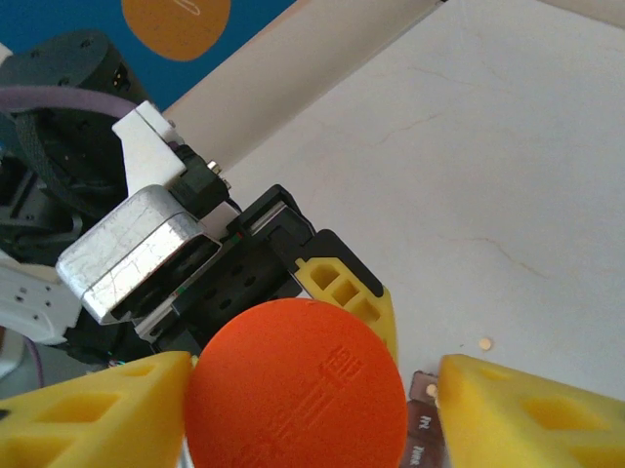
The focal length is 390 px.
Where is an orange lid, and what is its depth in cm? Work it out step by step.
Pixel: (296, 385)
Edge pixels: (189, 383), (400, 383)
Apparent size = 400 - 189 = 211 px
Actual size ≈ 4.7 cm
Distance = focal length · actual size / apparent size = 390 · 4.7 / 211 = 8.7 cm
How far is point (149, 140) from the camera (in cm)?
12.9
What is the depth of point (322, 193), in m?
0.568
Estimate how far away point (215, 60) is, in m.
0.644
